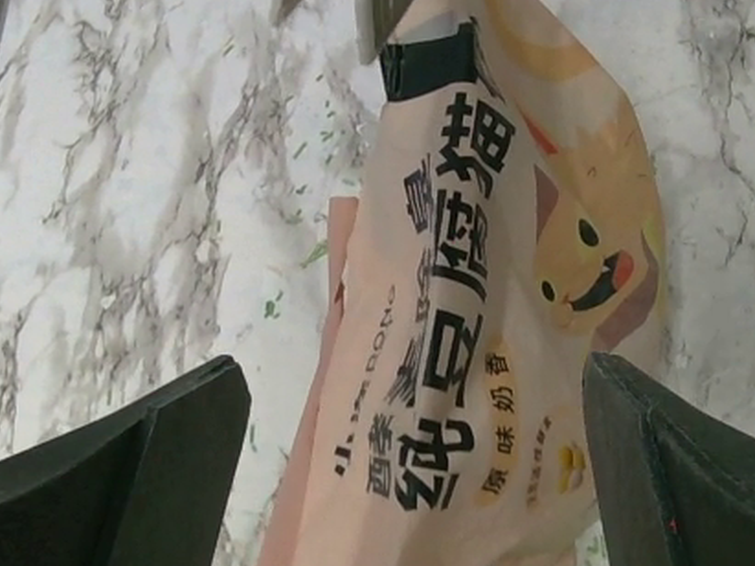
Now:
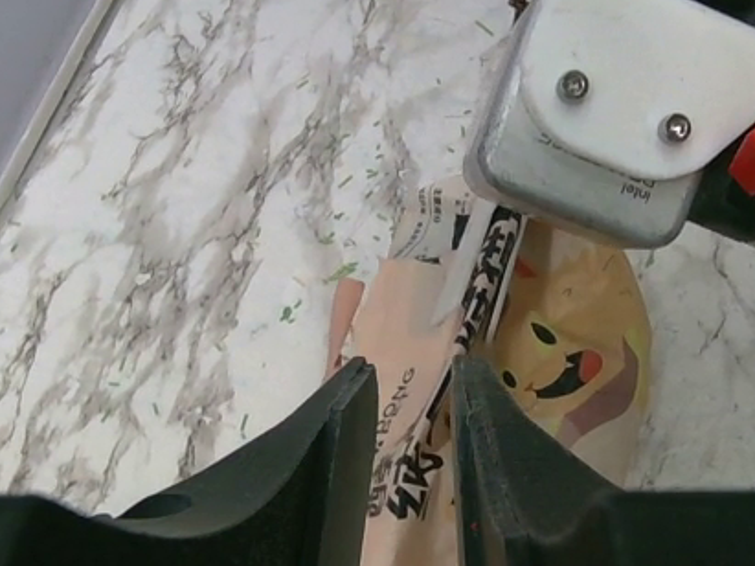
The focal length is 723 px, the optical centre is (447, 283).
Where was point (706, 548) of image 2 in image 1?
on the gripper
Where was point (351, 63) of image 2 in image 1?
[276, 14]
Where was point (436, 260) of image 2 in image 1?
moved
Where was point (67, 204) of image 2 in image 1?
[7, 236]
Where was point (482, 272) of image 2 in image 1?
moved
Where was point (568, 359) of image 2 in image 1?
moved
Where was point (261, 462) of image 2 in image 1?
on the gripper
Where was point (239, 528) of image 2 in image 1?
on the gripper
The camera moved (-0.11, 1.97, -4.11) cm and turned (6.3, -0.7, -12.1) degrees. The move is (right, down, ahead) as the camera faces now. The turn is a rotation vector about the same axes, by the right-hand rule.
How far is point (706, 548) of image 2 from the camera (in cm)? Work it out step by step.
Match in image 1: it moves with the camera, so can't triangulate
Estimated depth ≈ 3.2 cm
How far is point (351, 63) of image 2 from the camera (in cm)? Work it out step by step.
Match in image 1: (276, 14)
Lens distortion: small
Without the rotation = (276, 14) rotated by (-6.3, 0.7, 12.1) degrees = (341, 74)
Parallax in y = 74 − 63 = 11 px
Pixels from centre = 74 − 283 = -209 px
Depth = (focal length × move down − pixels from centre × move ahead) ÷ parallax = (723 × 1.97 − (-209) × (-4.11)) ÷ 11 = (1424.31 − 858.99) ÷ 11 = 565.32 ÷ 11 = 51.4 cm
